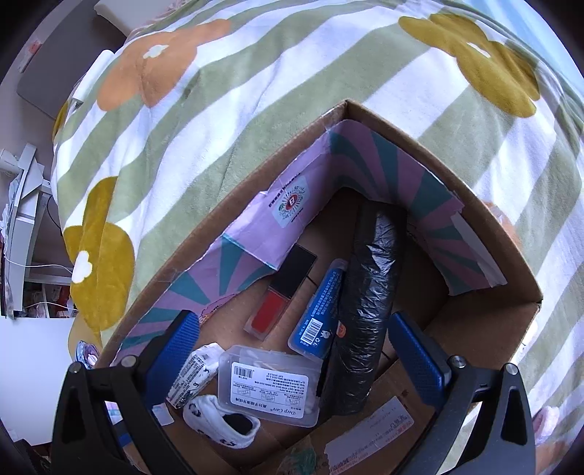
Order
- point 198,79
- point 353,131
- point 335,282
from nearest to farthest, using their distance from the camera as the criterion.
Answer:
1. point 353,131
2. point 335,282
3. point 198,79

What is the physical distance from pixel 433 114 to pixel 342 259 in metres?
0.171

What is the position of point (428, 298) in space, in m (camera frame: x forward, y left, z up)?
(0.151, -0.112, -0.043)

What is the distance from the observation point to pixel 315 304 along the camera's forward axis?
0.498 ft

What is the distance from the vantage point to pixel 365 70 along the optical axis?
17.8cm

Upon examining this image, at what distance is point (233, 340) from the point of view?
6.98 inches

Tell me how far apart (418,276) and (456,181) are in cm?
9.8

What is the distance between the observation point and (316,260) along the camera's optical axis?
0.172 metres

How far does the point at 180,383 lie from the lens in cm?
14.9

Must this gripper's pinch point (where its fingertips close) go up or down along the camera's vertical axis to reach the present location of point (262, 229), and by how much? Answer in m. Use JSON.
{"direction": "up", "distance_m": 0.045}

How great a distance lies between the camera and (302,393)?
13.8 cm

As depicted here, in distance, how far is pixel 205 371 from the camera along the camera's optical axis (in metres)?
0.151

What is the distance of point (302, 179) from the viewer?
4.82 inches

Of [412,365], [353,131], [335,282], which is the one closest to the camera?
[412,365]

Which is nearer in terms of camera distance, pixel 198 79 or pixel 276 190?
pixel 276 190

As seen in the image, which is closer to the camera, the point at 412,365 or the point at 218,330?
the point at 412,365

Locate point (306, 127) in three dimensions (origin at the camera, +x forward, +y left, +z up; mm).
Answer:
(94, -8, 55)

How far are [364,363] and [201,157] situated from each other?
0.233 m

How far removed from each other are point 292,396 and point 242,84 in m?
0.314

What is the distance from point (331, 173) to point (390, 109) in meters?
0.111

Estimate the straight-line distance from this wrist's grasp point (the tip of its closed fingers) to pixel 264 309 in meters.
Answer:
0.048

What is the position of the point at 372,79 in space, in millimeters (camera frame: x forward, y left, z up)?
(176, -87, 174)

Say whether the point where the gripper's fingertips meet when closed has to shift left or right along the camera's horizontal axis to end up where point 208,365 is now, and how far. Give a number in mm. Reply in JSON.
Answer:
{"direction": "left", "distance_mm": 67}

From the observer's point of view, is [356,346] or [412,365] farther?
[356,346]

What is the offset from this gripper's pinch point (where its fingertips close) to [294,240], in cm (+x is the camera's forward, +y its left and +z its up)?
(4.0, -0.3, 4.0)

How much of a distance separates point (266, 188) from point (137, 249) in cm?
20.3

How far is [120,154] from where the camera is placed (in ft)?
0.791
